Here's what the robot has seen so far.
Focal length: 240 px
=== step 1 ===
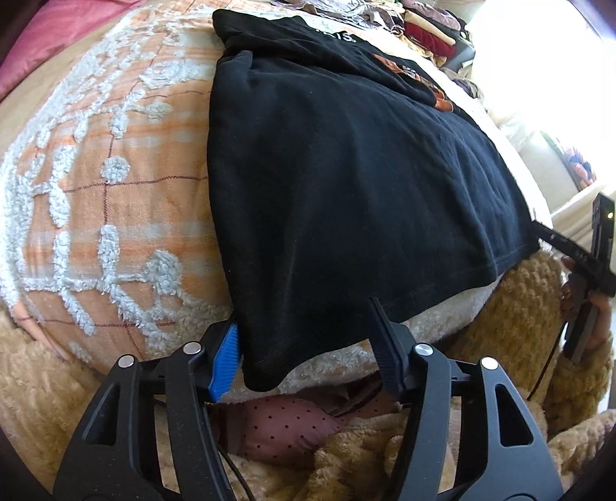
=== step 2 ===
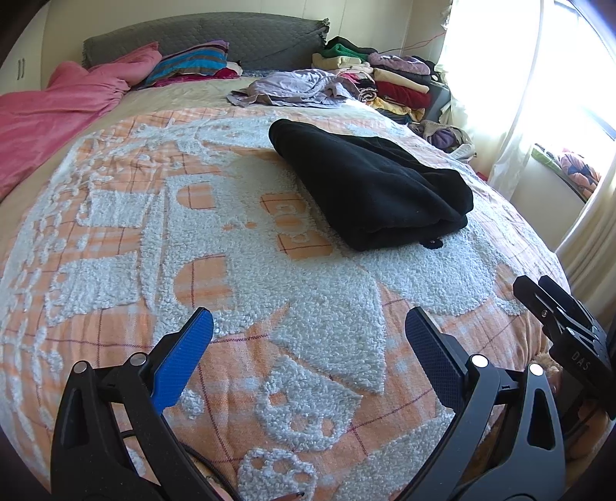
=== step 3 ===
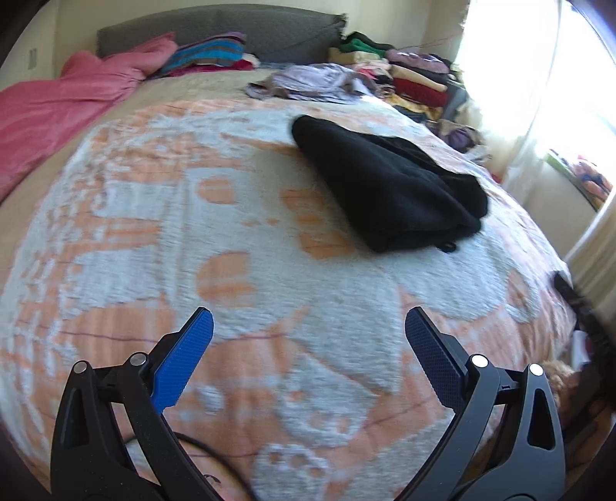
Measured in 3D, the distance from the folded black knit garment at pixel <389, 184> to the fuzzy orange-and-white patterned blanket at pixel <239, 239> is 5 inches.
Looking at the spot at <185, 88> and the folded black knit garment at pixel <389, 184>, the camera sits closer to the folded black knit garment at pixel <389, 184>.
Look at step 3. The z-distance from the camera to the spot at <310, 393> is 5 inches.
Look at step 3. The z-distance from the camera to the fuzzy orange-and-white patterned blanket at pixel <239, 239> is 8 inches.
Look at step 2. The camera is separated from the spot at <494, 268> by 9 inches.
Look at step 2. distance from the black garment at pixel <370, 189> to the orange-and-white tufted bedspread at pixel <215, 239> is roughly 5 inches
